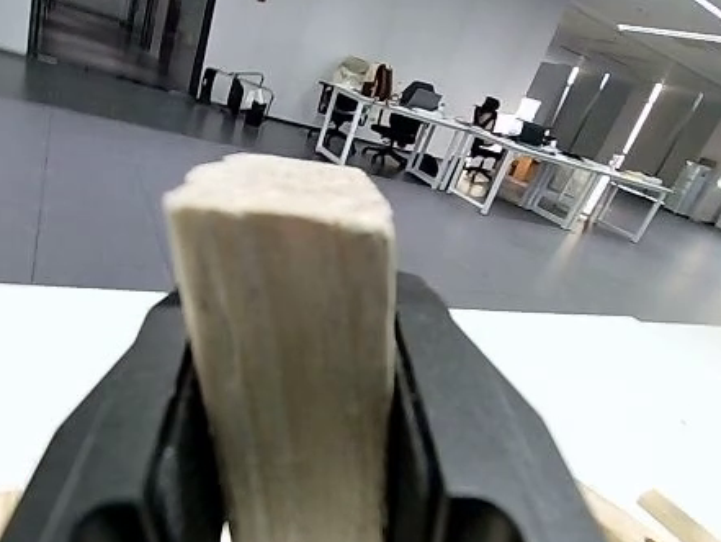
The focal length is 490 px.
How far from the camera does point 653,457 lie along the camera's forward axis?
52.0 cm

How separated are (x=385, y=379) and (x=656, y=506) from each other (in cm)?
48.7

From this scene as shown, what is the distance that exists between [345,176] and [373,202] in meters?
0.014

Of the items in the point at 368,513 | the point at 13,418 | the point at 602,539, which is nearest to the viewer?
the point at 602,539

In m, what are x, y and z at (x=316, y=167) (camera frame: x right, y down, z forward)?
(-0.007, -0.016, 0.078)

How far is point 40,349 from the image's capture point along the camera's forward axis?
351mm

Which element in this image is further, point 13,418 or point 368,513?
point 13,418

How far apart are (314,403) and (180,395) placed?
0.017 meters

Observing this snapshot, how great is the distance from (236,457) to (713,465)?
647 mm

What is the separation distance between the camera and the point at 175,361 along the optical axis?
64mm

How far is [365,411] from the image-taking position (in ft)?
0.211

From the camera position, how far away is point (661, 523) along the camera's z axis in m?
0.428

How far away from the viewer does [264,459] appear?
0.066m

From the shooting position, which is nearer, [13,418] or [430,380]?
[430,380]

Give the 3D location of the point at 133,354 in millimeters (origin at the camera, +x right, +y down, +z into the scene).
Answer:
(-31, 11, 65)

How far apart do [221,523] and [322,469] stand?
0.019 m

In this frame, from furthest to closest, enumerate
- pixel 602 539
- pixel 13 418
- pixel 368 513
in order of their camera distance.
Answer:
pixel 13 418
pixel 368 513
pixel 602 539

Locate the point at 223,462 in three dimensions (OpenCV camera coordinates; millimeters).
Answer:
(-19, 26, 67)

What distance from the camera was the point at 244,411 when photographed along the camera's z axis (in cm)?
6.3

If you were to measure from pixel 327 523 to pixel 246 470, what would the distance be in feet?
0.048

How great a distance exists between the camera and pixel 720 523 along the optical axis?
0.457m

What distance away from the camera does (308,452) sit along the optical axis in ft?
0.217

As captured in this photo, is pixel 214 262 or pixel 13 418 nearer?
pixel 214 262
